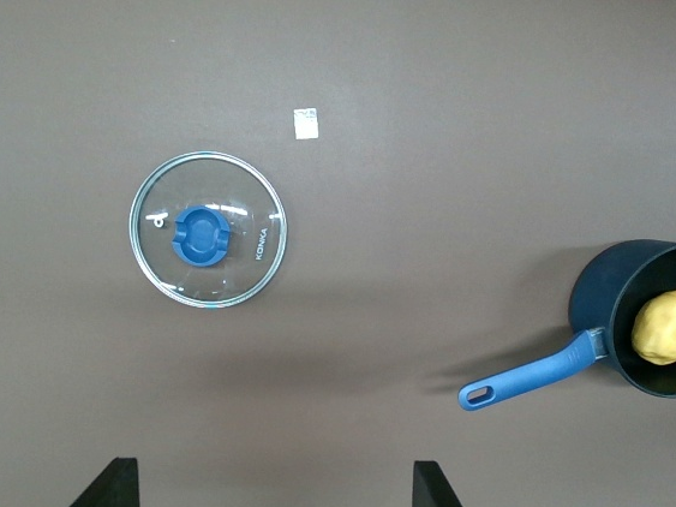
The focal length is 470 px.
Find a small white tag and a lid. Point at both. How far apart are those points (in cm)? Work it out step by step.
Small white tag: pixel (306, 121), depth ~ 50.0 cm
Lid: pixel (208, 230), depth ~ 47.2 cm
Difference across the image ~ 15.6 cm
Depth difference = 50.0 - 47.2 = 2.8 cm
Straight-line distance = sqrt(difference across the image**2 + depth difference**2) = sqrt(15.6**2 + 2.8**2) = 15.8 cm
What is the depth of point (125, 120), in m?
0.490
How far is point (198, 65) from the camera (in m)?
0.483
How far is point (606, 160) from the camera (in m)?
0.525
